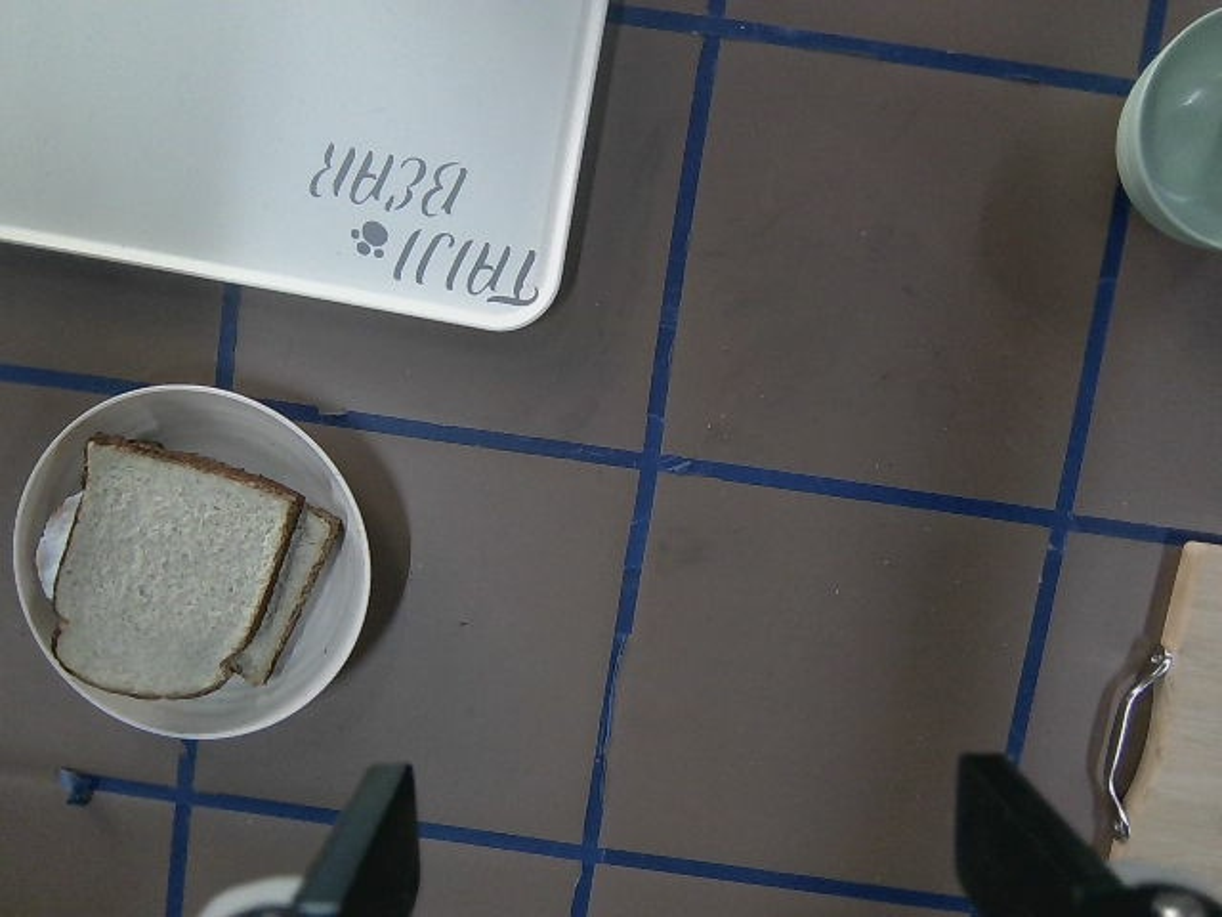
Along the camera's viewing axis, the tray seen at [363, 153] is forty-eight centimetres out.
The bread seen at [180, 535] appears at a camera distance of forty-seven centimetres.
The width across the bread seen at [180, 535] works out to eleven centimetres.
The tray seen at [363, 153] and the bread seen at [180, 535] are twenty-three centimetres apart.
